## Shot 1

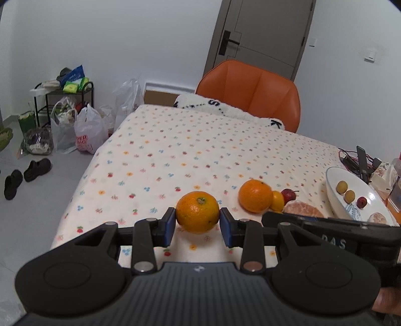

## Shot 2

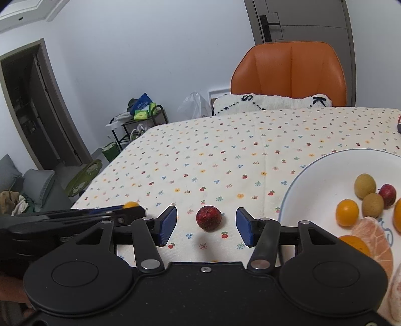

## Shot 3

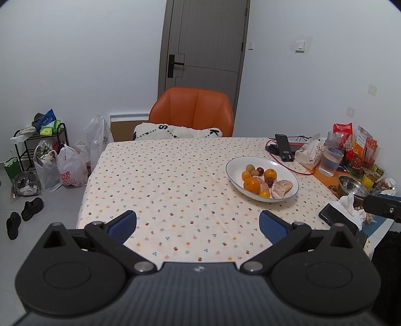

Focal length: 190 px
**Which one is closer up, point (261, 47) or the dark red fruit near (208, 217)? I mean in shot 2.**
The dark red fruit near (208, 217).

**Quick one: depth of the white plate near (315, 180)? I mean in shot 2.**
162 mm.

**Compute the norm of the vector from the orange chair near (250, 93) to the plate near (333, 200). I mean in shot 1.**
693 mm.

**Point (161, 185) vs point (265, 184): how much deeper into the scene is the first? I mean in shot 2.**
55 mm.

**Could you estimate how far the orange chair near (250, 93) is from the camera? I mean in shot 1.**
800 mm.

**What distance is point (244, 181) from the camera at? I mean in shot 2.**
235 mm.

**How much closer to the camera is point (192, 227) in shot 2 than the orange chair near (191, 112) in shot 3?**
856 mm.

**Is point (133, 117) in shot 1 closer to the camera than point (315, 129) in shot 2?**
No.

